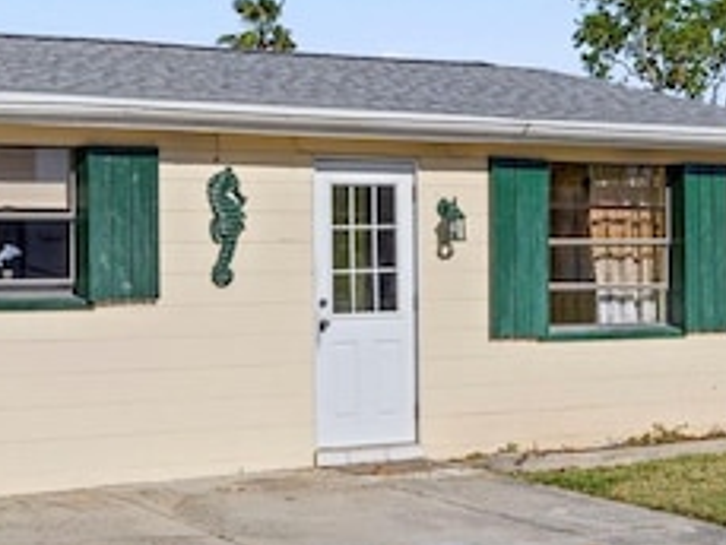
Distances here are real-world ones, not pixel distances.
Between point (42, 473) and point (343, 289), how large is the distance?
2646 millimetres

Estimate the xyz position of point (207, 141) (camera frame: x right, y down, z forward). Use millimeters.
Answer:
(-1095, -925, 10006)

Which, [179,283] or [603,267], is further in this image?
[603,267]

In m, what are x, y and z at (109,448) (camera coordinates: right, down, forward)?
(-1.73, 1.20, 9.65)

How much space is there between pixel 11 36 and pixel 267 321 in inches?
134

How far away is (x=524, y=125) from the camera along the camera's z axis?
1091 cm

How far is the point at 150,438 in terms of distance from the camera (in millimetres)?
9826

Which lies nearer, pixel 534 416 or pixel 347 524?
pixel 347 524

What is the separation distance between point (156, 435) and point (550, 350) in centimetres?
337

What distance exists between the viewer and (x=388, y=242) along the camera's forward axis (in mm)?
10813

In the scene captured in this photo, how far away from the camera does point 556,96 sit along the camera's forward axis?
12256 millimetres

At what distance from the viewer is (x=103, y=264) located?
9539 millimetres

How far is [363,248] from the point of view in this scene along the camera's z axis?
10.7 m

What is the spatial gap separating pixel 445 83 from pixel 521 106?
978 mm

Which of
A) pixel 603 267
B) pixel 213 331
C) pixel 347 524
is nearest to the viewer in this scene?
pixel 347 524

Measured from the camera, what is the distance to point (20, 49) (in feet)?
35.6

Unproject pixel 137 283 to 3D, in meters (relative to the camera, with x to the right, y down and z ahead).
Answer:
(-1.54, 0.08, 9.70)

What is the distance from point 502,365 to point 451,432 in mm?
686

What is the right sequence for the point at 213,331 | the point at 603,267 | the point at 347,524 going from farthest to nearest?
the point at 603,267 → the point at 213,331 → the point at 347,524

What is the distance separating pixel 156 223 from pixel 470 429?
3.01 metres

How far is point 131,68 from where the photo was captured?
421 inches

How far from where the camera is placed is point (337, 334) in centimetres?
1058
